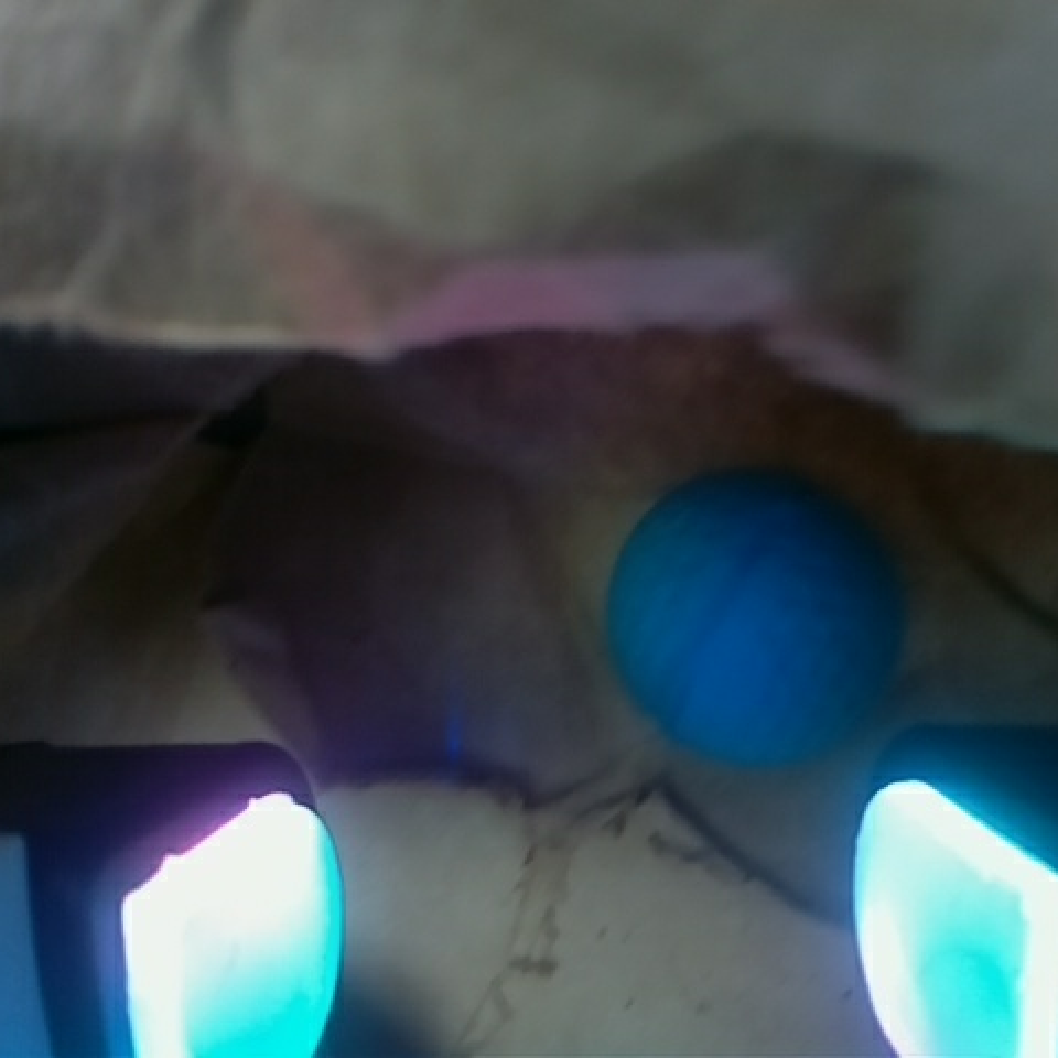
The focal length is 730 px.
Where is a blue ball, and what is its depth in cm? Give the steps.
Location: (759, 616)
Edge pixels: (653, 716), (855, 515)
Span in pixels = √((855 - 653)² + (716 - 515)²) = 285 px
True span ≈ 3.7 cm
Depth = focal length × true span / span in pixels = 730 × 3.7 / 285 = 9.5 cm
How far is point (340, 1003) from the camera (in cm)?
10.6
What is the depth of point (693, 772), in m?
0.11
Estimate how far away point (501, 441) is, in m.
0.12
